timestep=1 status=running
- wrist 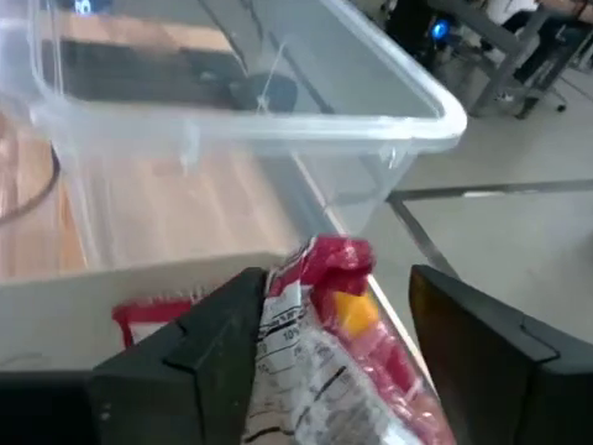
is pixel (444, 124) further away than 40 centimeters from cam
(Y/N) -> N
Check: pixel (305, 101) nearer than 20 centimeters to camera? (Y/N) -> N
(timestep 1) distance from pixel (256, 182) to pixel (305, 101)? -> about 8.3 centimeters
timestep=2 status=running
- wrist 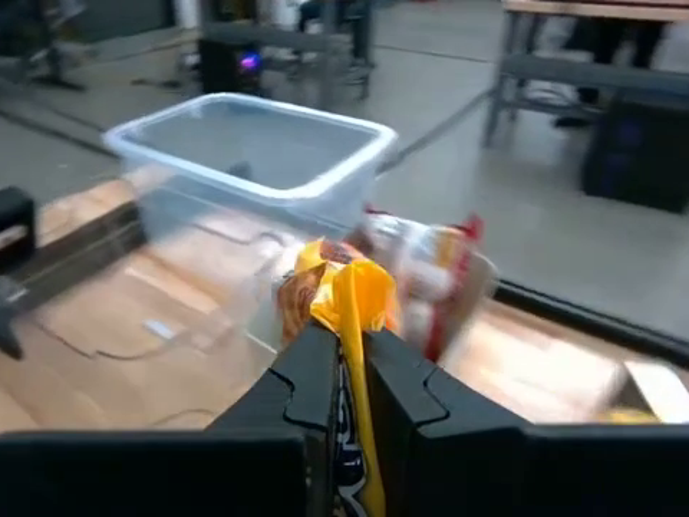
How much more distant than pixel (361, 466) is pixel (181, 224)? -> about 37.7 centimeters
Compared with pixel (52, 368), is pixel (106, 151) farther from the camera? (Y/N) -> Y
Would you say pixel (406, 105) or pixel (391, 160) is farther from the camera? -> pixel (406, 105)
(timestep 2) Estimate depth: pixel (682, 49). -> about 290.5 centimeters
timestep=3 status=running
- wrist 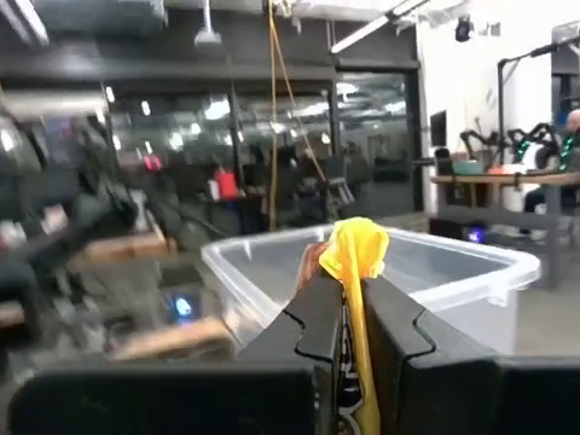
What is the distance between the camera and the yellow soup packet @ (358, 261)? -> about 9.4 centimeters
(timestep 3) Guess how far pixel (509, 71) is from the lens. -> about 358.2 centimeters
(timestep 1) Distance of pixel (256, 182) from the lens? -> about 34.6 centimeters
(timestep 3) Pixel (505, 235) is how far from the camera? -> about 322.1 centimeters
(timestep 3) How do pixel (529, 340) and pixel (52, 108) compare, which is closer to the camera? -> pixel (529, 340)
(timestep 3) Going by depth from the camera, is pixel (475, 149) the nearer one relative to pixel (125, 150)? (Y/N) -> Y
